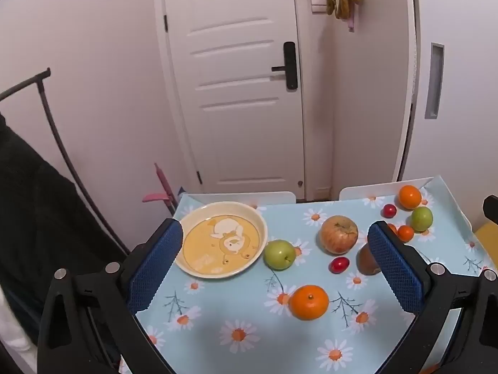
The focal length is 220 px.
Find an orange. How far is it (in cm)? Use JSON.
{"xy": [308, 303], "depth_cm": 25.8}
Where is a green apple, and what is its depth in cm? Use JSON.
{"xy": [278, 251], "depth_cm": 34.4}
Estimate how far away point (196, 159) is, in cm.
146.1
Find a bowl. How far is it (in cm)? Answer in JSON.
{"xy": [217, 253], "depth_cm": 39.1}
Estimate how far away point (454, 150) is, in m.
0.52
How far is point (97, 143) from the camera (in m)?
0.64
